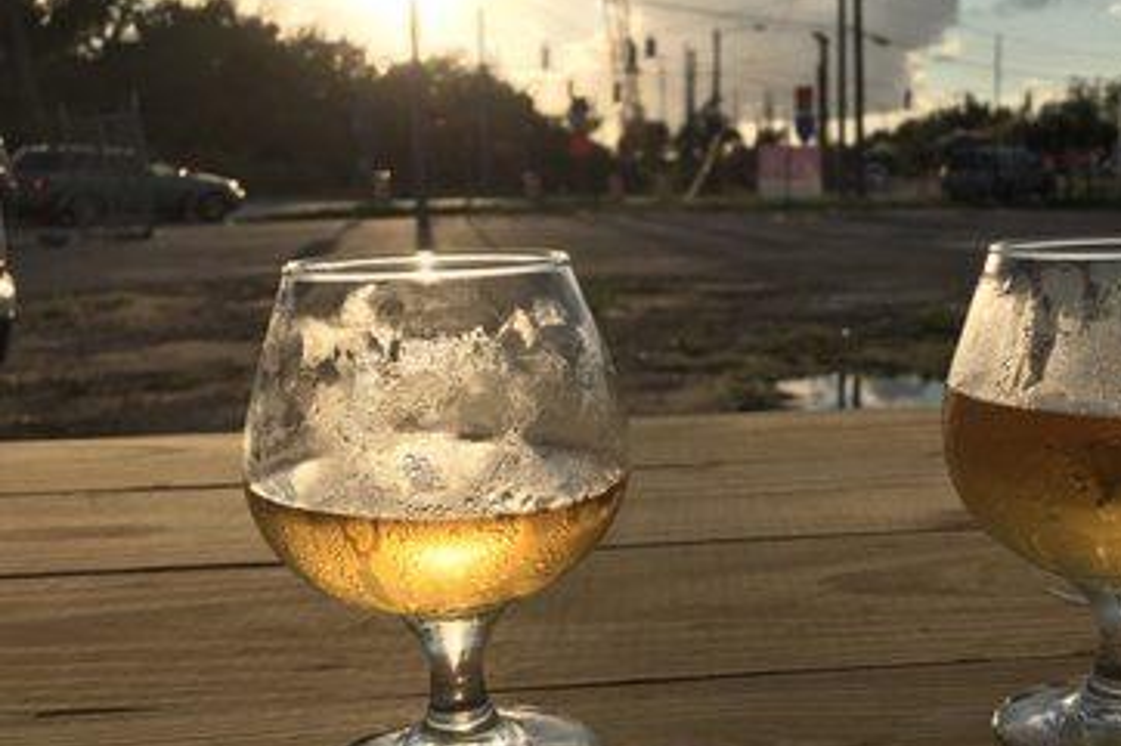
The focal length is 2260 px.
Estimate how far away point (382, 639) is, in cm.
59.0
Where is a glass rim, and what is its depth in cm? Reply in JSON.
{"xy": [428, 264], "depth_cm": 49.8}
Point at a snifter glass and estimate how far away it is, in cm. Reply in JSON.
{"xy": [438, 499], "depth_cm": 48.3}
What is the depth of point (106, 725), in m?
0.523
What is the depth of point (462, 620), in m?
0.496
